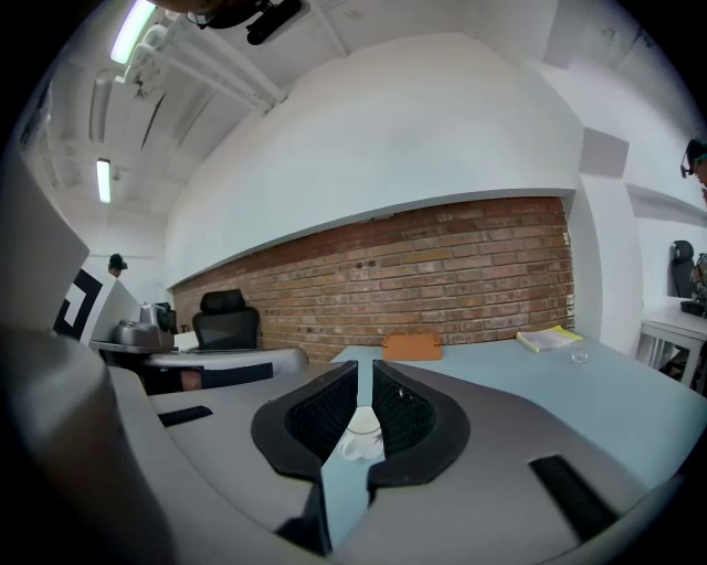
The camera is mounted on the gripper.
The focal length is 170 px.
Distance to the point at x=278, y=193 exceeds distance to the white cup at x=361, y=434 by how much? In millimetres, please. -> Depth-wise, the point at x=278, y=193 exceeds the white cup at x=361, y=434 by 676mm.
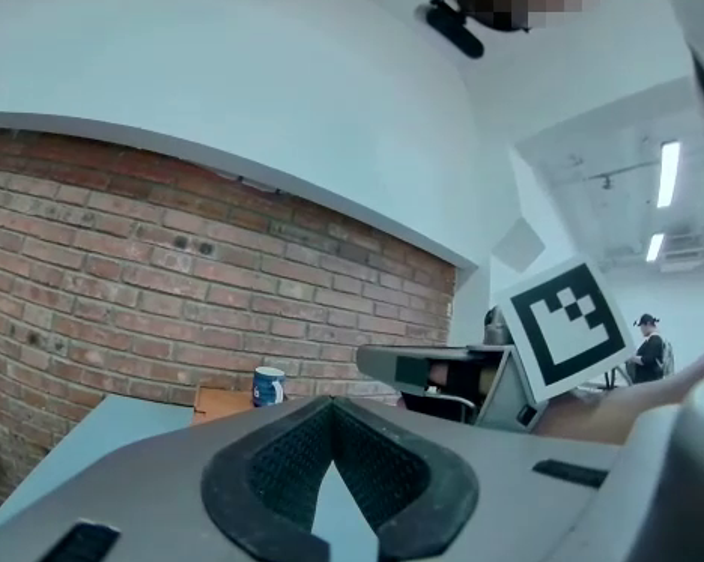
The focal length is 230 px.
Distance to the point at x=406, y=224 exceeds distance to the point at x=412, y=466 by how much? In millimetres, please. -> Depth-wise, the point at x=406, y=224 exceeds the point at x=412, y=466 by 689mm.
